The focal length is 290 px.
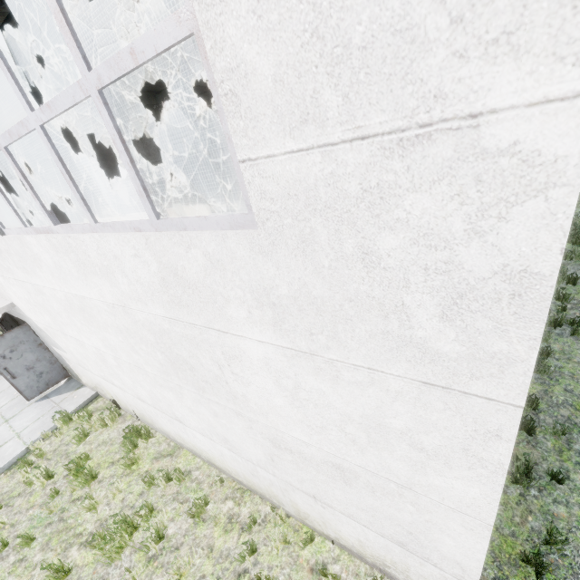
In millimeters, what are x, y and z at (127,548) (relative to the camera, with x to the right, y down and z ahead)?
(-2730, 4342, 4867)

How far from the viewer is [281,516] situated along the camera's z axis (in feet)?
14.9

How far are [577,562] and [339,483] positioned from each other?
133 inches

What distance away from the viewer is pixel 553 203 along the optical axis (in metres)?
1.00

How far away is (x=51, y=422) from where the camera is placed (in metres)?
7.88

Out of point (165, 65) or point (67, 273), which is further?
point (165, 65)

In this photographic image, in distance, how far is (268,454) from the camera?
3752 mm

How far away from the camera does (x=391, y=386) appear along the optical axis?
1.89 meters

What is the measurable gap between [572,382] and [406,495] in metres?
5.39

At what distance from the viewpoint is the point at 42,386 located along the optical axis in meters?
8.90

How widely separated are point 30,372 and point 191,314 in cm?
921

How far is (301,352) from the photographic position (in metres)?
2.21

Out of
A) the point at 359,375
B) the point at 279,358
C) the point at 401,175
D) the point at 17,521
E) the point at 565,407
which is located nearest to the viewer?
the point at 401,175

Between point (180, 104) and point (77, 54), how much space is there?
18.8 metres

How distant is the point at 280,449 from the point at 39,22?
916 centimetres

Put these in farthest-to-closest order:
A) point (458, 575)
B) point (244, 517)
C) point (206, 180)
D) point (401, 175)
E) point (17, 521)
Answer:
point (206, 180) > point (17, 521) > point (244, 517) > point (458, 575) > point (401, 175)

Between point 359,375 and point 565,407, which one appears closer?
point 359,375

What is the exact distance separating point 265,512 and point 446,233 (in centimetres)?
549

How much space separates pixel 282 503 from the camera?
181 inches

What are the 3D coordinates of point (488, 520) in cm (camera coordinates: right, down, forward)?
(144, 168, 211)

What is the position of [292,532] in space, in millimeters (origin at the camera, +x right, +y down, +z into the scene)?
(36, 3801, 4547)

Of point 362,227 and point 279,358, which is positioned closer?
point 362,227

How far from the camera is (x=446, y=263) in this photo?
1.29m
